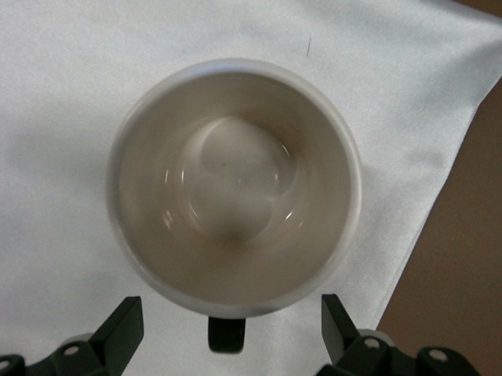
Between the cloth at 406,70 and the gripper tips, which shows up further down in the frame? In the frame, the gripper tips appear further down.
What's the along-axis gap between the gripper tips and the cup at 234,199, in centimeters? It's 4 centimeters.
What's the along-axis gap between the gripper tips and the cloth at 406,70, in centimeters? It's 4 centimeters.
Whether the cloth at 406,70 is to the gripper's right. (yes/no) yes
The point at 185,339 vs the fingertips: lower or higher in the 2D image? The point at 185,339 is lower in the 2D image.
